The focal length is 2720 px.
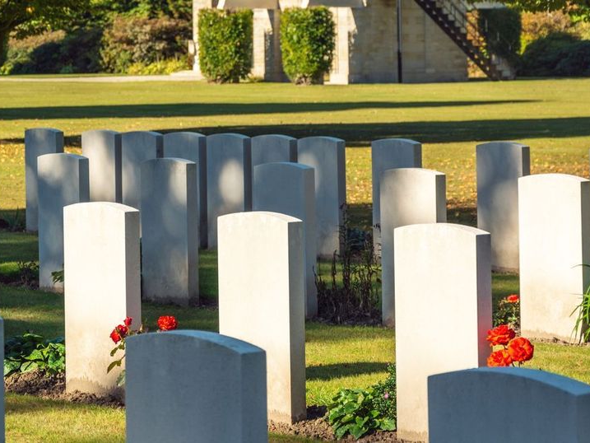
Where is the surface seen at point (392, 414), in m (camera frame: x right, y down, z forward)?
(0.46, 0.90, 12.74)

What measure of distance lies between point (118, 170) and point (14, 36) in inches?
772

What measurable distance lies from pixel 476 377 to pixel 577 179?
8949 millimetres

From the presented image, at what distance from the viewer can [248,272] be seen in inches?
524

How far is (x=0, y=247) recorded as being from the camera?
79.3 ft

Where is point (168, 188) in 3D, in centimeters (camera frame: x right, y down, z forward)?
(-89, -23, 1911)

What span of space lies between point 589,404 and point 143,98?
225 feet

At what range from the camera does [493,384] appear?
24.0 ft

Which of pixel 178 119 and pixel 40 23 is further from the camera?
pixel 178 119

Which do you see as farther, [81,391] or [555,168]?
[555,168]

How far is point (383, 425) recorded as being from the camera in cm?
1266

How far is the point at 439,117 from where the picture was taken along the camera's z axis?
5912cm

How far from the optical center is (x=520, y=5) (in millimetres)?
36004

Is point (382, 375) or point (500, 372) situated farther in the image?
point (382, 375)

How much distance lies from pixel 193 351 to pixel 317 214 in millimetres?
15256

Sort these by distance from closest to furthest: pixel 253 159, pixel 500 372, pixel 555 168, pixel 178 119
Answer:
pixel 500 372 → pixel 253 159 → pixel 555 168 → pixel 178 119

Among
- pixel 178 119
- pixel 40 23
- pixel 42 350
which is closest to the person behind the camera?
pixel 42 350

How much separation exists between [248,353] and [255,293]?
17.1 ft

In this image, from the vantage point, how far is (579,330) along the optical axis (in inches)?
642

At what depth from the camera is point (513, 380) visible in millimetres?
7230

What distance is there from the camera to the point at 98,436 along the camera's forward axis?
12676 mm

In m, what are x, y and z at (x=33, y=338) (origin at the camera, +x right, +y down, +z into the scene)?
(-1.52, 0.68, 15.75)

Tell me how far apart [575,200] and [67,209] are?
10.9 feet
